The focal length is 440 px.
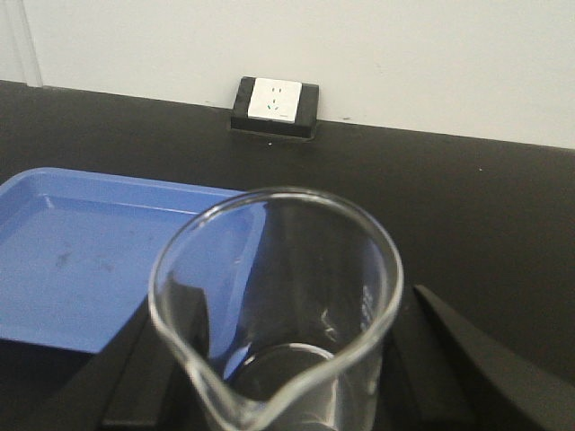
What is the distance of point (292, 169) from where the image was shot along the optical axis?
69.7 centimetres

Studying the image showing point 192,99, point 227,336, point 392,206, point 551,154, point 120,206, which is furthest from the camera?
point 192,99

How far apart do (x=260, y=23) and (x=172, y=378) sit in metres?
0.792

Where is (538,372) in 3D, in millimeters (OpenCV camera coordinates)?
(43, 29, 76)

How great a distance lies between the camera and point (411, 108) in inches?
32.55

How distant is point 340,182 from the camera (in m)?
0.672

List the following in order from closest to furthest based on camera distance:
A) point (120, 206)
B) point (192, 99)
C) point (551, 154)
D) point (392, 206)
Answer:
point (120, 206) → point (392, 206) → point (551, 154) → point (192, 99)

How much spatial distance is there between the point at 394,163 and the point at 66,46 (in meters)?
0.672

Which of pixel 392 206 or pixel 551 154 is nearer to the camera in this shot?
pixel 392 206

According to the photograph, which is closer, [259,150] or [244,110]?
[259,150]

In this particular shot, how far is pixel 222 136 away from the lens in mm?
780

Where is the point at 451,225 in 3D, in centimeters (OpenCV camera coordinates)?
(21.8, 3.3, 59.2)

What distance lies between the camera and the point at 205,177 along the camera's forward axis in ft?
2.165

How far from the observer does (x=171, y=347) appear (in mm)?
86

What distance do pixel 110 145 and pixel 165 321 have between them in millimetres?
695

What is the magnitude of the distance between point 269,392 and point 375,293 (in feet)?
0.118

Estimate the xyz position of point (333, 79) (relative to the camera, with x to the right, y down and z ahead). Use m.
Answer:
(0.087, -0.225, 0.823)

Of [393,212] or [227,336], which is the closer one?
[227,336]

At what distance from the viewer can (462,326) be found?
0.091 metres

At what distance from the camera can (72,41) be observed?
2.858ft

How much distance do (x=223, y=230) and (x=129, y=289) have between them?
1.240 feet

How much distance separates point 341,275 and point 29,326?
1.307 feet

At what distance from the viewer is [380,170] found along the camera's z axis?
28.03 inches
